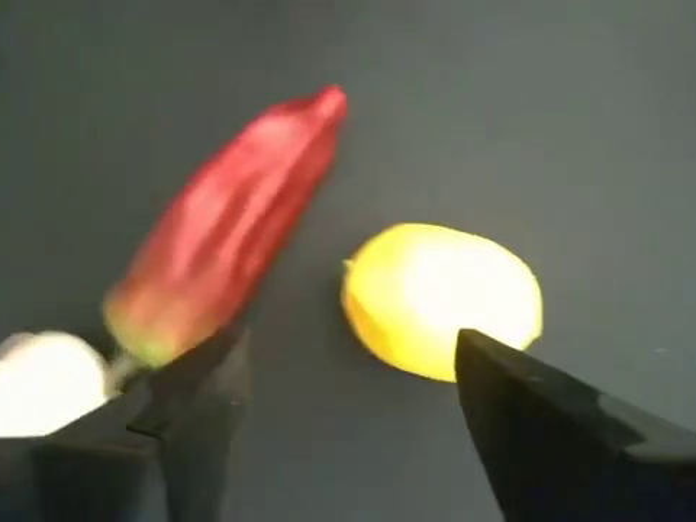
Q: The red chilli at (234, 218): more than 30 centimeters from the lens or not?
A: no
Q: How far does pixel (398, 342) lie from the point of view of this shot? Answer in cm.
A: Looks like 15.7 centimeters.
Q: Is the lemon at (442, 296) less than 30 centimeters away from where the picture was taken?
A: yes
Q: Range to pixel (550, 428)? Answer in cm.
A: I'd say 7.4 centimeters.
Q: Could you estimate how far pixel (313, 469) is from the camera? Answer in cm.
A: About 19.5 centimeters.
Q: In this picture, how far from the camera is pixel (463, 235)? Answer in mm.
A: 168 millimeters, roughly.
